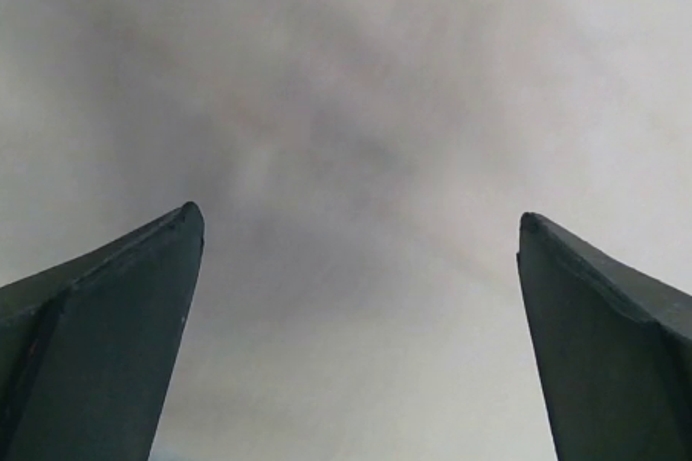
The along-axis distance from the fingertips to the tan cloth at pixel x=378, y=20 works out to 8.3 centimeters.
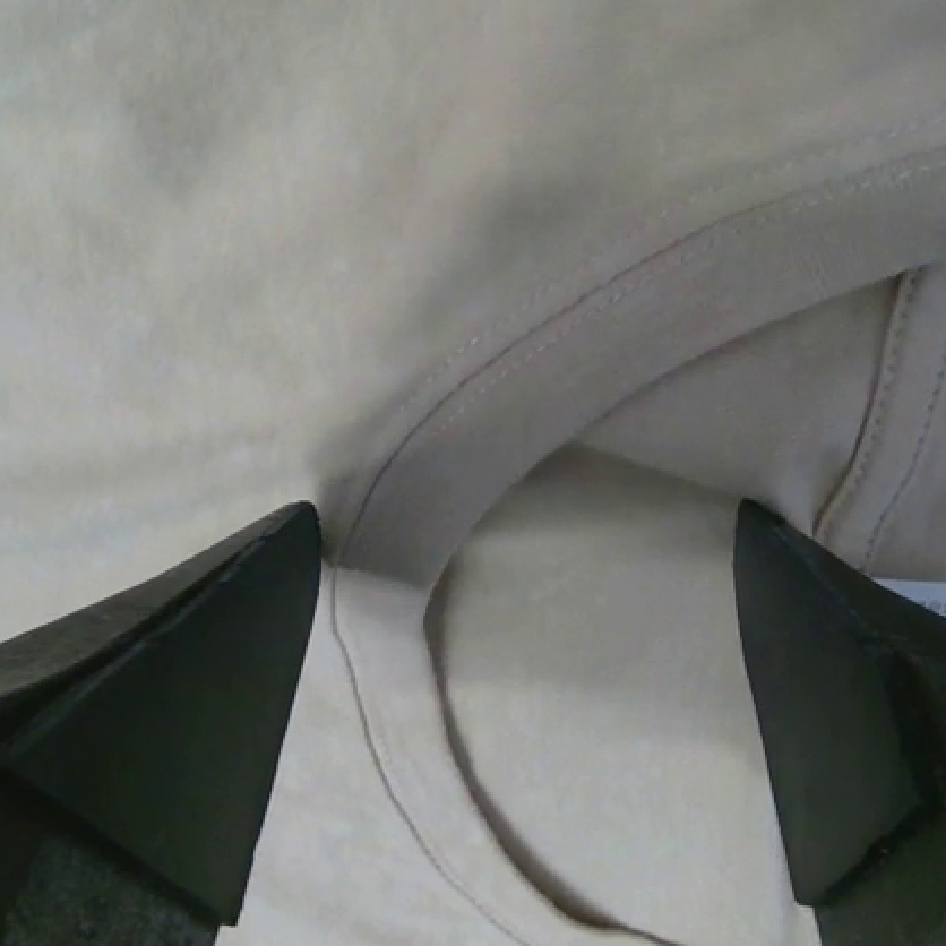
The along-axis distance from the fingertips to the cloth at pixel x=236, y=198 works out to 3.8 centimeters.
